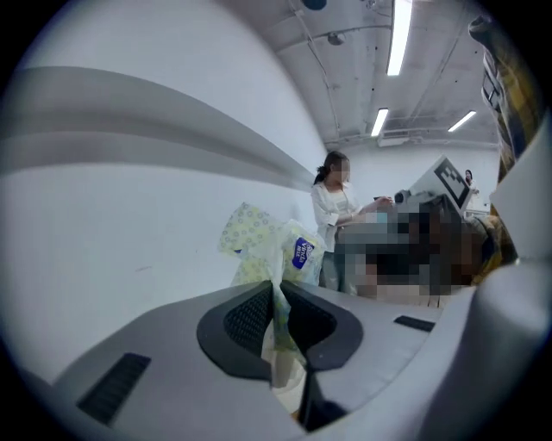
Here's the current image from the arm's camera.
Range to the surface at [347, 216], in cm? ~92.1 centimeters
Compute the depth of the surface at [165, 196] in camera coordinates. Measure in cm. ~32.8 centimeters
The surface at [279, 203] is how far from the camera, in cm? ~97.0 centimeters
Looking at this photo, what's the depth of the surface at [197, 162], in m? ~0.428 meters
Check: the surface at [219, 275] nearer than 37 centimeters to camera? No
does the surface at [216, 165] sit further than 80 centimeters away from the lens No
